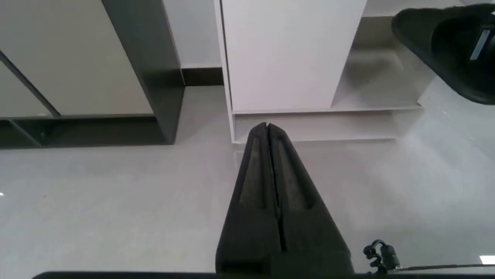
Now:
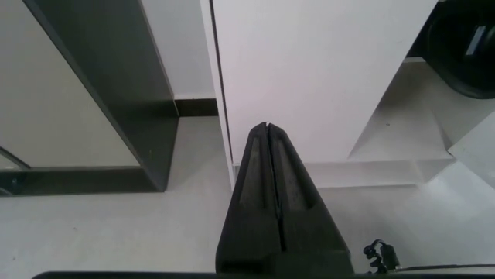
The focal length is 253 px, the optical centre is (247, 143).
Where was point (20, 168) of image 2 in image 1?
[52, 115]
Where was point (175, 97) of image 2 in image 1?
[181, 66]
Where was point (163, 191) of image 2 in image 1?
[172, 143]
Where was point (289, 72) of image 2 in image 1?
[276, 18]
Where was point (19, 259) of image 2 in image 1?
[49, 197]
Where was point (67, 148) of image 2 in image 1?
[94, 94]
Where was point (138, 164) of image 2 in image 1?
[152, 113]
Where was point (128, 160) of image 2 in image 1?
[144, 107]
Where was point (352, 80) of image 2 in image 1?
[327, 26]
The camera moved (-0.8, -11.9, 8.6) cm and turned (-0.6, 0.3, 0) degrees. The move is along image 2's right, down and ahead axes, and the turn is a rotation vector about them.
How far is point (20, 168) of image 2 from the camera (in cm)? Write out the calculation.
Match in image 1: (52, 115)
Lens distortion: small
With the camera's turn undone = (52, 115) rotated by (0.6, -0.3, 0) degrees = (50, 112)
Disparity in y = 112 - 168 = -56 px
Pixels from centre = 112 - 143 = -31 px
Depth = (focal length × move down - pixels from centre × move ahead) / disparity = (253 × (-11.9) - (-31) × 8.6) / (-56) = (-3010.7 - (-266.6)) / (-56) = -2744.1 / (-56) = 49.0 cm
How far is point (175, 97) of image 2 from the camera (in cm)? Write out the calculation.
Match in image 1: (181, 66)
Lens distortion: small
With the camera's turn undone = (181, 66) rotated by (0.6, -0.3, 0) degrees = (179, 63)
Disparity in y = 63 - 97 = -34 px
Pixels from centre = 63 - 143 = -80 px
Depth = (focal length × move down - pixels from centre × move ahead) / disparity = (253 × (-11.9) - (-80) × 8.6) / (-34) = (-3010.7 - (-688)) / (-34) = -2322.7 / (-34) = 68.3 cm
